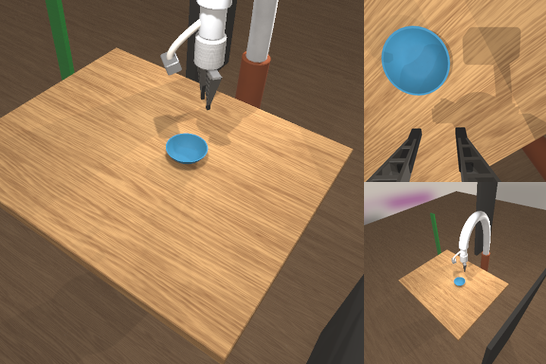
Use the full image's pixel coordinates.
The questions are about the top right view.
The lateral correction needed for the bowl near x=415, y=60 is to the left.
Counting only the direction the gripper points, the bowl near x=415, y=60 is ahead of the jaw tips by 116mm.
